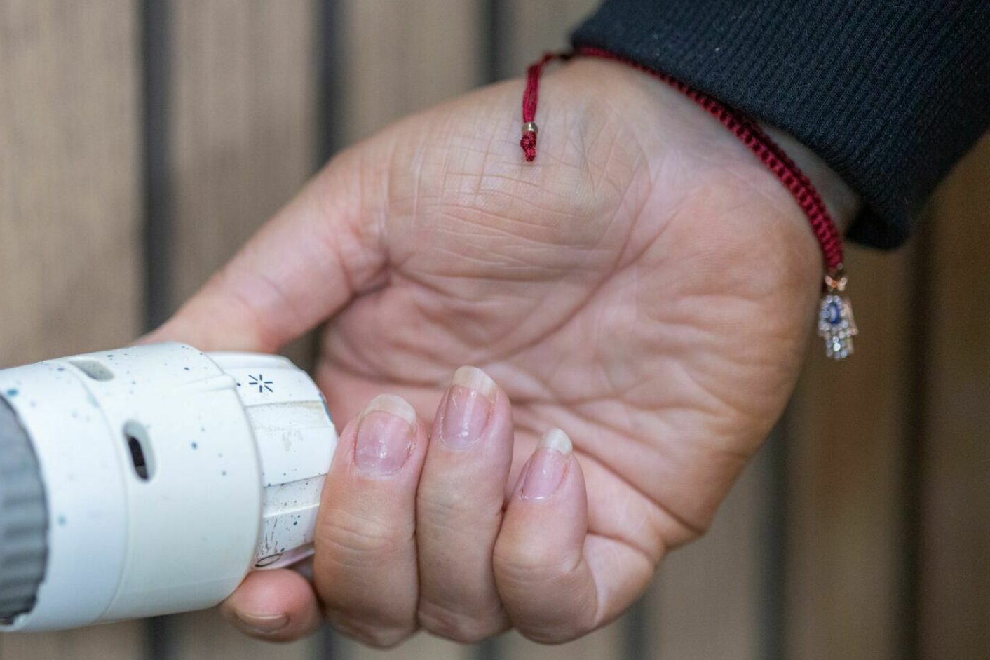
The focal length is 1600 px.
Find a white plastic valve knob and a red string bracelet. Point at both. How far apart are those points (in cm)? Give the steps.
White plastic valve knob: at (161, 477), depth ≈ 24.5 cm
Red string bracelet: at (771, 158), depth ≈ 30.8 cm
Gap in the image plane ≈ 12.3 cm
Depth gap = 30.8 − 24.5 = 6.3 cm
Distance = √(gap in the image plane² + depth gap²) = √(12.3² + 6.3²) = 13.8 cm
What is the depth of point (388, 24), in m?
0.34
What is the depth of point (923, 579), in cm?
39.0
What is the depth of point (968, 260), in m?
0.38
